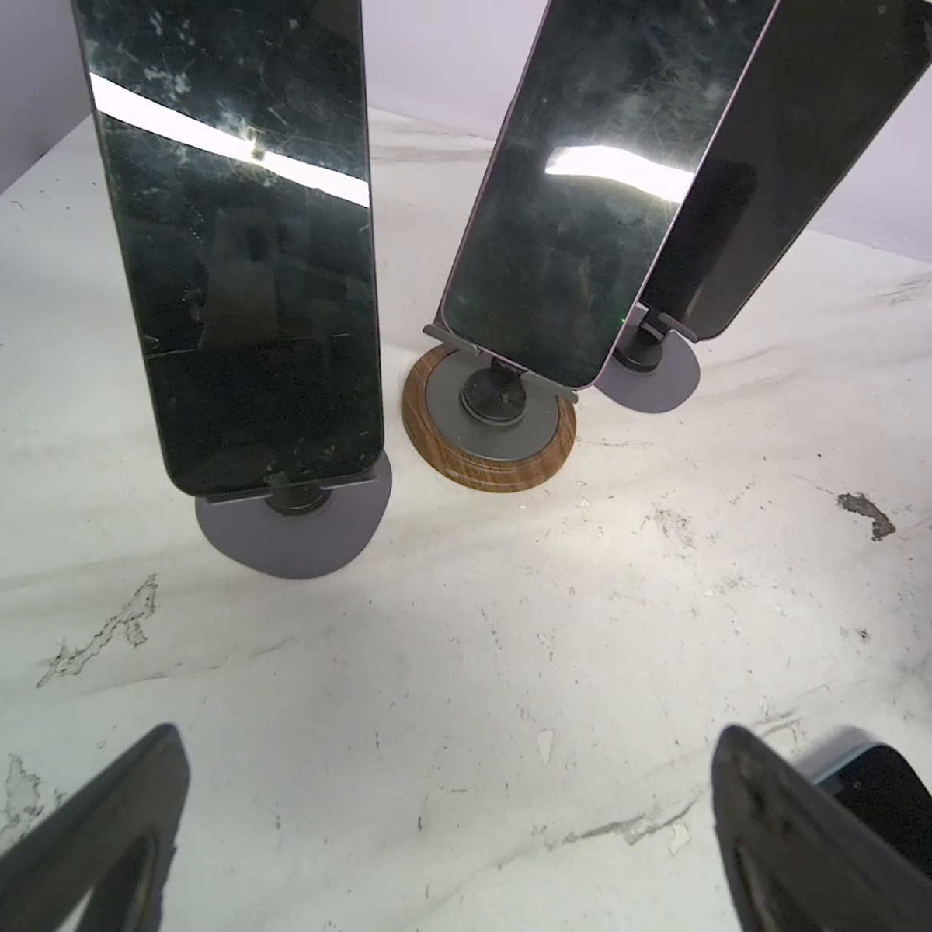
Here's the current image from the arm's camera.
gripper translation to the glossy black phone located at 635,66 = Right: 0.065 m, up: 0.120 m, forward: 0.157 m.
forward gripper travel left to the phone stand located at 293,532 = 0.132 m.
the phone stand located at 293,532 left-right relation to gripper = Left.
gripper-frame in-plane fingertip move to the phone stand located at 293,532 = Left: 0.068 m, down: 0.043 m.
